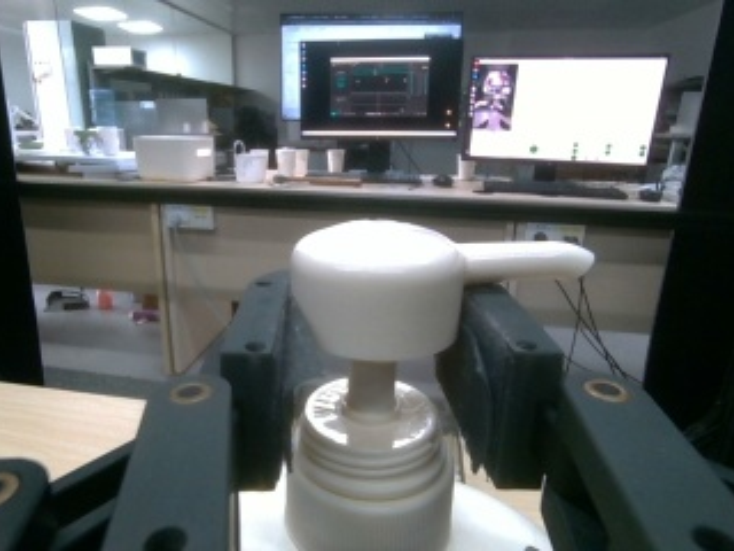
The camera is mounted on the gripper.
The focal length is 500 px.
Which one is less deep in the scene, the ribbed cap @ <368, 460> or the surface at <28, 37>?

The ribbed cap @ <368, 460>.

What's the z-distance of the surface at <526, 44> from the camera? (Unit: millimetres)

3423 millimetres.

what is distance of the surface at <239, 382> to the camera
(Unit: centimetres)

7.2 centimetres.

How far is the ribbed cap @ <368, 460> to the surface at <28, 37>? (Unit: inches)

191.5 inches.

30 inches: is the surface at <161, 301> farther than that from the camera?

Yes.

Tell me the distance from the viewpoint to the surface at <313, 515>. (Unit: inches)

3.2 inches.

